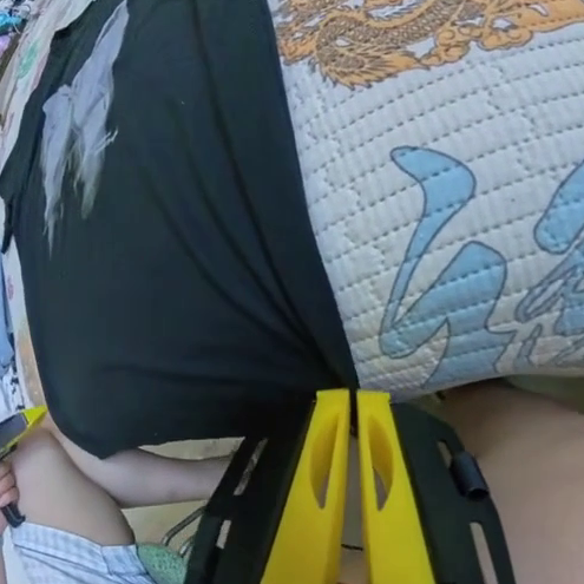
**Question:** Between the surface at (116, 472) and the surface at (323, 266), how far is it?
**Answer:** 52.8 centimeters

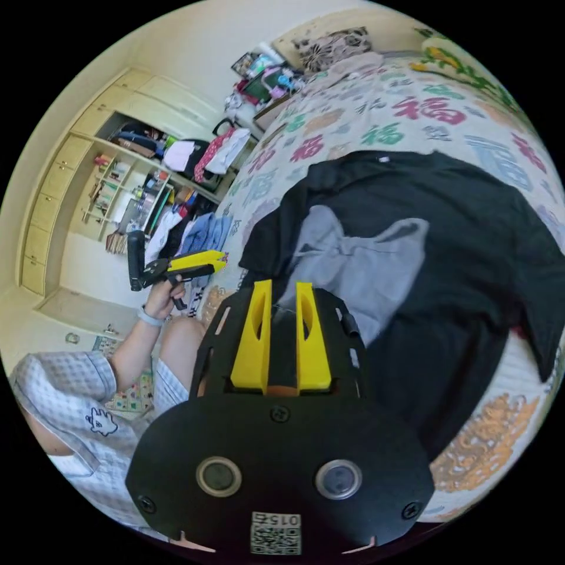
**Question:** Between the surface at (232, 158) and the surface at (252, 227), how far is it?
**Answer:** 106.5 centimeters

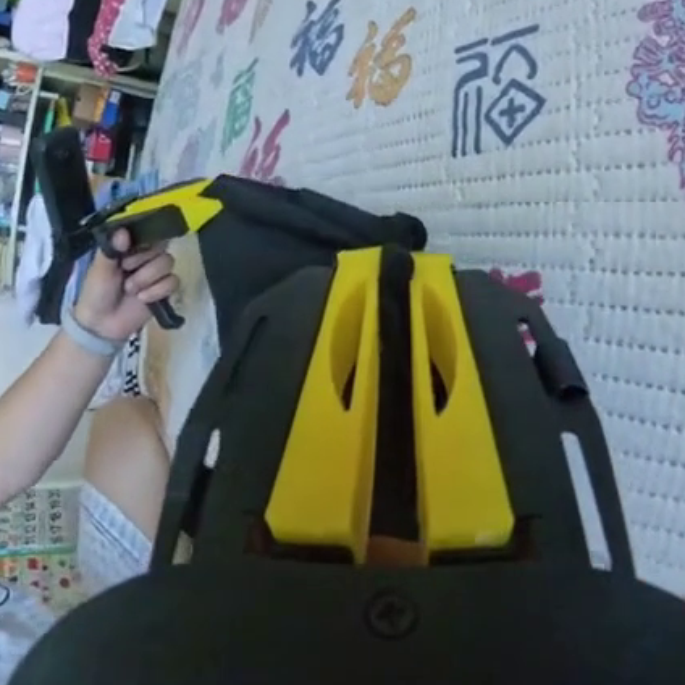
**Question:** Between the surface at (672, 62) and the surface at (634, 445), how far is it?
**Answer:** 14.5 centimeters

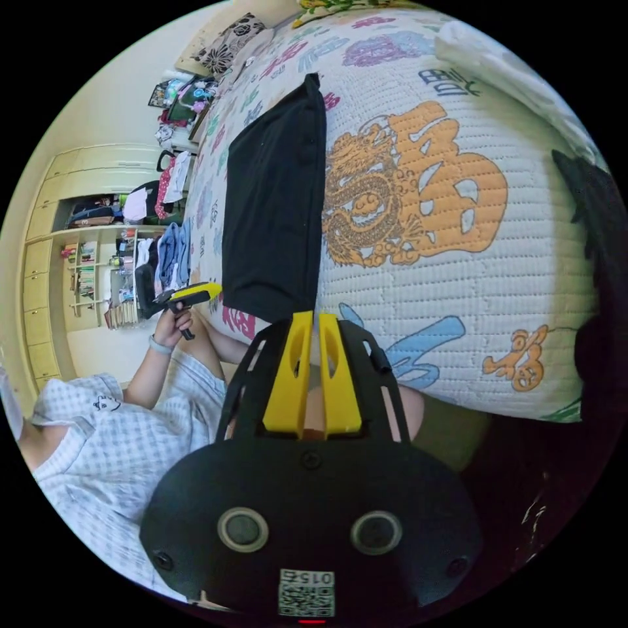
**Question:** Between the surface at (321, 256) and the surface at (418, 285), how far is it?
**Answer:** 10.5 centimeters

